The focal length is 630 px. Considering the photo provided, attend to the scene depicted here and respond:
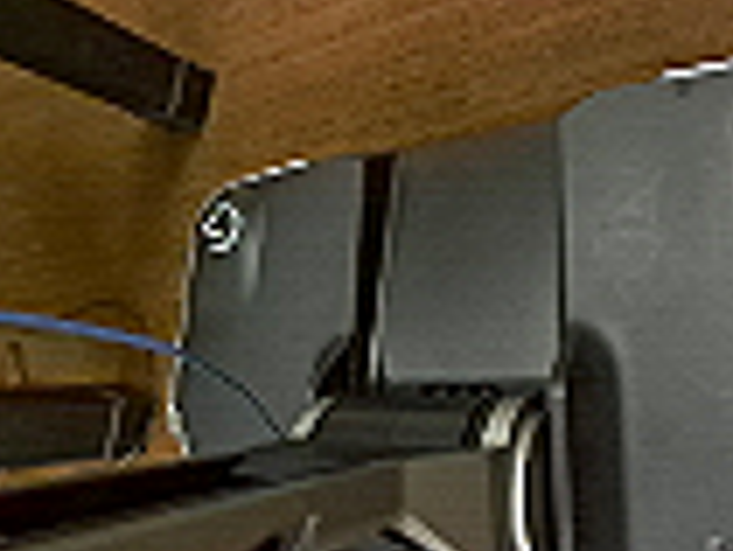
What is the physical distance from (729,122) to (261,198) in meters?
0.442

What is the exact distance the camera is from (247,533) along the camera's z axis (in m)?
0.234

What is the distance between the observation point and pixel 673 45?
63.3 centimetres

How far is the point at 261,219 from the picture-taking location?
26.27 inches

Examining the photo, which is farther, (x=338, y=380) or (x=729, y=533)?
(x=338, y=380)

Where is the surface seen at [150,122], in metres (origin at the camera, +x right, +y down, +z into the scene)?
(-0.358, -0.257, 1.087)

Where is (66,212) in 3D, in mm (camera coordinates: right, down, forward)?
(-517, -109, 1138)

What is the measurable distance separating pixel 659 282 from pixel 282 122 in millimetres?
645

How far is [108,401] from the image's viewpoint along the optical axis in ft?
3.416

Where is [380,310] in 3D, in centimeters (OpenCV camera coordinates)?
(1.4, 3.3, 58.9)

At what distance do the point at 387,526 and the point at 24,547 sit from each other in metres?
0.171

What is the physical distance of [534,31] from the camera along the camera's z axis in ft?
2.390

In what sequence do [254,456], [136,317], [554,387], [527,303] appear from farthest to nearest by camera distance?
1. [136,317]
2. [527,303]
3. [554,387]
4. [254,456]

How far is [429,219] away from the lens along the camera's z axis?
23.58 inches

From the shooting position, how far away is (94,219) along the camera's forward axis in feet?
3.641

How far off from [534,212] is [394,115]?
344 millimetres

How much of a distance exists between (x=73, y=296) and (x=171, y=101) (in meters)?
0.380

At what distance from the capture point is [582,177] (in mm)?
472

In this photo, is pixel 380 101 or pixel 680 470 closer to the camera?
pixel 680 470

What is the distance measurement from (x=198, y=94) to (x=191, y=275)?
1.591 ft

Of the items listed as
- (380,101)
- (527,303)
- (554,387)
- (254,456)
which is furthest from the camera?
(380,101)

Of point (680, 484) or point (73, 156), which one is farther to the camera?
point (73, 156)

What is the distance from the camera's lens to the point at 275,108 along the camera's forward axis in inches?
36.82
